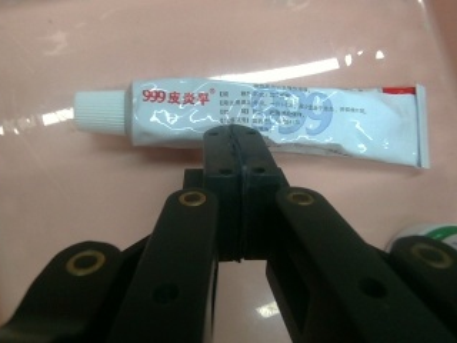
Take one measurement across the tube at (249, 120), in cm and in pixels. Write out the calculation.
True size ≈ 13.1 cm
Edges: (75, 115), (426, 127)
Size in pixels = √((426 - 75)² + (127 - 115)²) = 351 px
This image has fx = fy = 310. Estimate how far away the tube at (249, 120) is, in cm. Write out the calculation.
Distance from the camera = focal length · true size / size in pixels = 310 · 13.1 / 351 = 11.6 cm
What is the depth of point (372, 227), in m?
0.123
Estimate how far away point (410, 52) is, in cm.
13.3
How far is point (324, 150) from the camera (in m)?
0.111
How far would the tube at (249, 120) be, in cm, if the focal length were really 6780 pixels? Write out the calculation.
Distance from the camera = focal length · true size / size in pixels = 6780 · 13.1 / 351 = 253.0 cm
